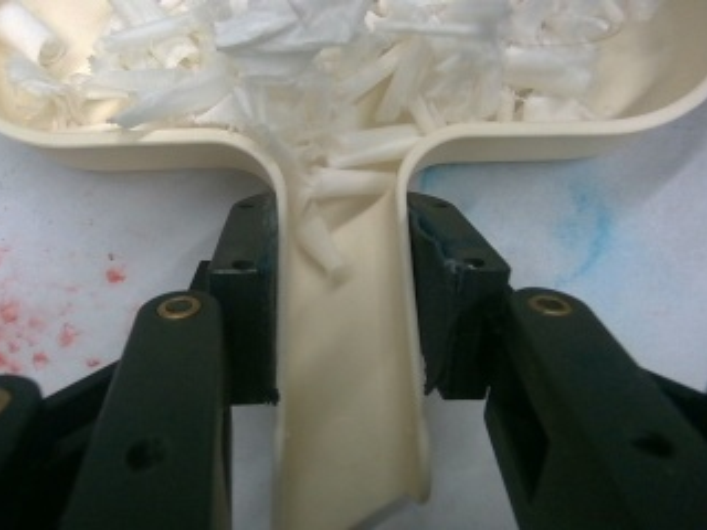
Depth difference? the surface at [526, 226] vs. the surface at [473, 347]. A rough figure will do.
2 inches
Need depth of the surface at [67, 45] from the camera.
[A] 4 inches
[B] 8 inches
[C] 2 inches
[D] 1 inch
[A]
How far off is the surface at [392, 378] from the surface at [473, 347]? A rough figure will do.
1 inch
